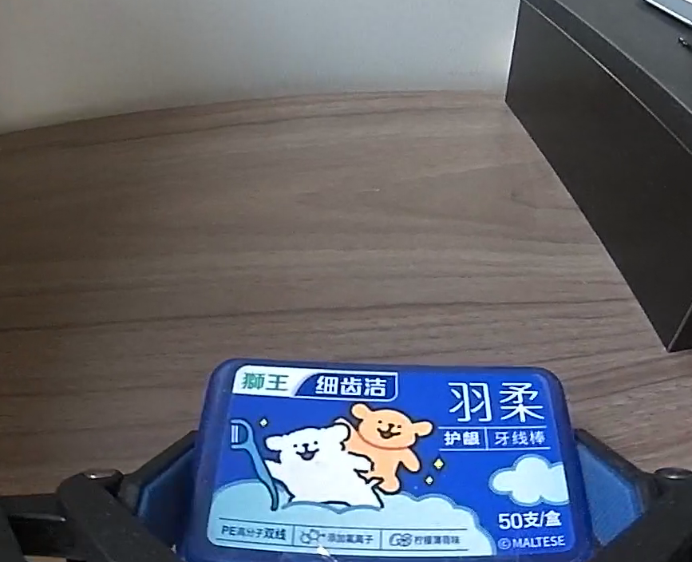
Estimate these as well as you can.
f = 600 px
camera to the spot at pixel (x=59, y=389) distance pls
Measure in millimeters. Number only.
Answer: 177
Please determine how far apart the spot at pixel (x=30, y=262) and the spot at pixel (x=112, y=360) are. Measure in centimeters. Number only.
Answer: 7.3
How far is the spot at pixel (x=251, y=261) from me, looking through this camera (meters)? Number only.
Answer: 0.222
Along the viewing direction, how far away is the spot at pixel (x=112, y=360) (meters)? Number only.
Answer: 0.186
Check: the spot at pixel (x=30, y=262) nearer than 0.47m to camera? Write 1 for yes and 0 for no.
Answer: 1
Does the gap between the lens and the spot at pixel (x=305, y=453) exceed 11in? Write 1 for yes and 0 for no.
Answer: 0
